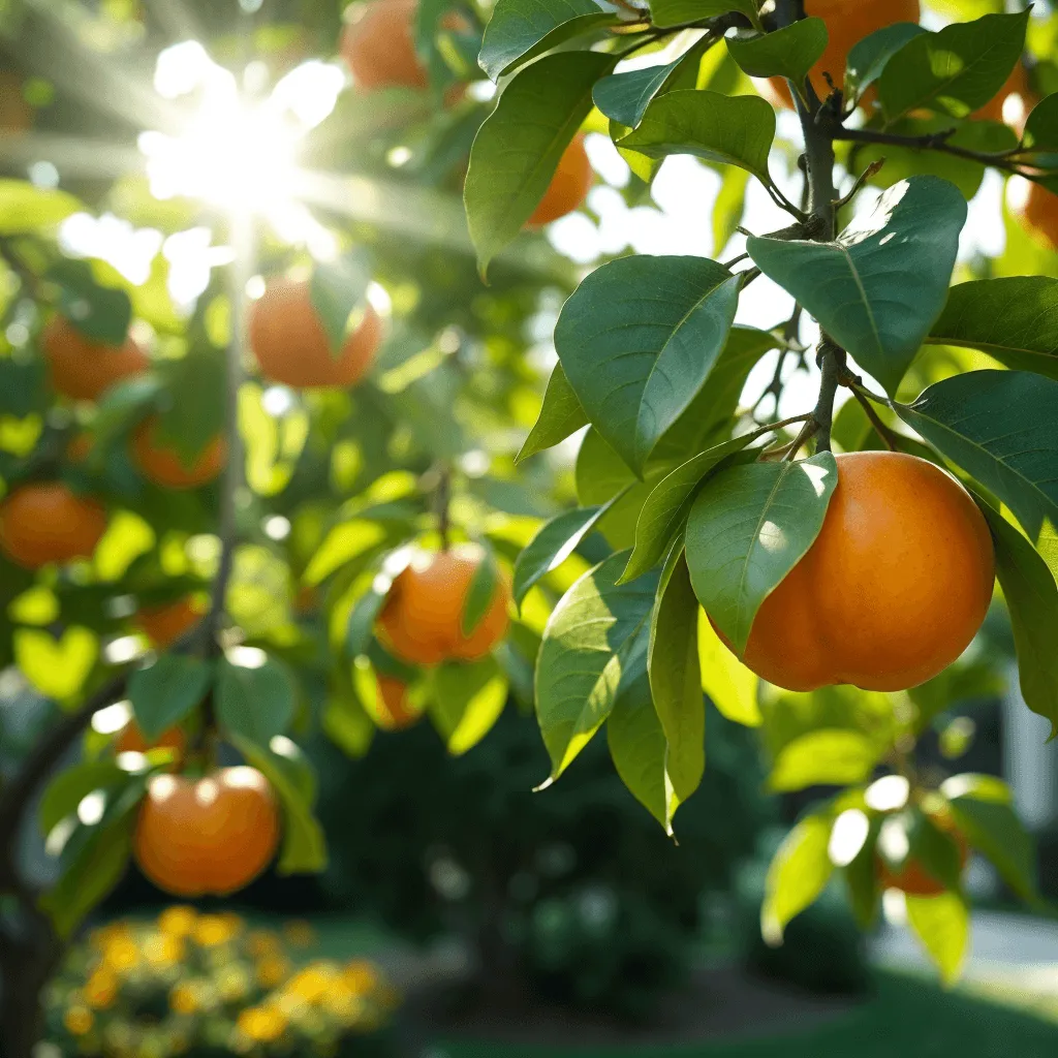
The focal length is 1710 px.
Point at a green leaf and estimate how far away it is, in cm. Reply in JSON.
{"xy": [678, 676], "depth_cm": 48.2}
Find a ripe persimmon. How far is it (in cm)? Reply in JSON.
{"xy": [879, 583], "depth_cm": 44.5}
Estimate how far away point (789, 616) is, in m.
0.457
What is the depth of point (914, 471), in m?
0.459
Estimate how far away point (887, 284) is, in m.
0.419
